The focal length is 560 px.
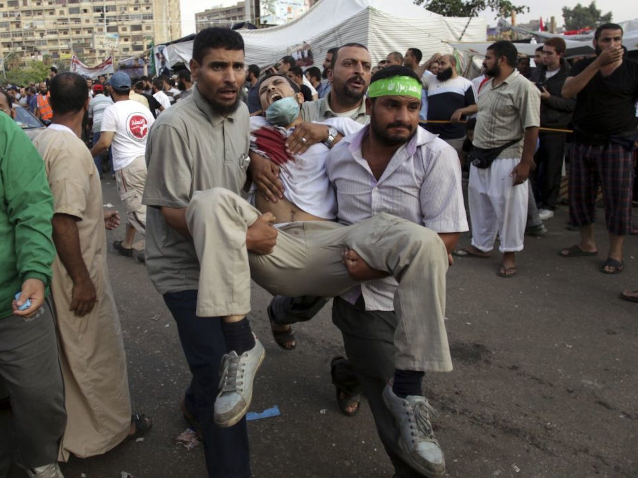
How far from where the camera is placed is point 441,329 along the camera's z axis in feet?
7.84

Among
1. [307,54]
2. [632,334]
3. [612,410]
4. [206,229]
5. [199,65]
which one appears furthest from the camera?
[307,54]

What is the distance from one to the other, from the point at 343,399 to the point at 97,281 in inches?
63.0

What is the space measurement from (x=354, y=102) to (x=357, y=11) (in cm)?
1118

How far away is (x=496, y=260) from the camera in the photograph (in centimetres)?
639

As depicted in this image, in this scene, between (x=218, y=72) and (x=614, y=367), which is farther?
(x=614, y=367)

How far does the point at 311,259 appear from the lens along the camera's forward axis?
2.77 m

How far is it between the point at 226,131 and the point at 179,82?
8259 millimetres

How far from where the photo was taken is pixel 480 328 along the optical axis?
15.2 ft

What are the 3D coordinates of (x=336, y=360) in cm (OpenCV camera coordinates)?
(11, 76, 353)

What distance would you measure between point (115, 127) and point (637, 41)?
8.26m

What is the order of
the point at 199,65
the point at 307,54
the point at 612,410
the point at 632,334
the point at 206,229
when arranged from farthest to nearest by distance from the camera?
1. the point at 307,54
2. the point at 632,334
3. the point at 612,410
4. the point at 199,65
5. the point at 206,229

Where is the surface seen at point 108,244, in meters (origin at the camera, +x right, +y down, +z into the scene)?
(-2.79, 0.07, 7.46)

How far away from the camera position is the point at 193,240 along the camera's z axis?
2.53 m

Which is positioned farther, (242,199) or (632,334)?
(632,334)

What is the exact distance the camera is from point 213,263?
93.9 inches

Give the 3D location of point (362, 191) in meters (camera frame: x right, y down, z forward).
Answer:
(0.23, -0.25, 2.98)

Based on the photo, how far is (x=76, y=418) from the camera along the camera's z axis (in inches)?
117

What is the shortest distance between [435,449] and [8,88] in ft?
115

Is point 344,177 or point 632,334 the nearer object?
point 344,177

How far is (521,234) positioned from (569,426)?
294 centimetres

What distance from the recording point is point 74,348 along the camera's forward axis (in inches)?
115

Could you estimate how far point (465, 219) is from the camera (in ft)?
9.24
